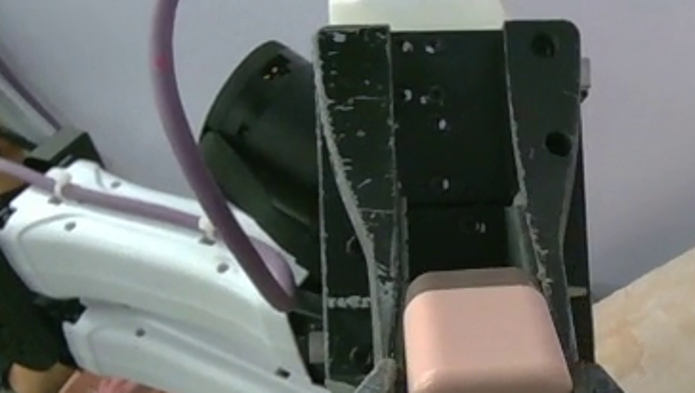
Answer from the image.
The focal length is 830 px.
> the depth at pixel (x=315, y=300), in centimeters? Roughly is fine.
I'd estimate 37 centimeters.
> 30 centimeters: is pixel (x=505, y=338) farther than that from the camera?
Nope
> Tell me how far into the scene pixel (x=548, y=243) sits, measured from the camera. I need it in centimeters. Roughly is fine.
Pixel (x=548, y=243) sits about 18 centimeters away.
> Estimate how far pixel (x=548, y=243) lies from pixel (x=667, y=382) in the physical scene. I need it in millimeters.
~426 millimeters
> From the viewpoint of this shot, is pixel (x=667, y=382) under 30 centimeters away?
Nope
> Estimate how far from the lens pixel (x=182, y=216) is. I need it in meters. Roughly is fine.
It's about 0.44 meters away.
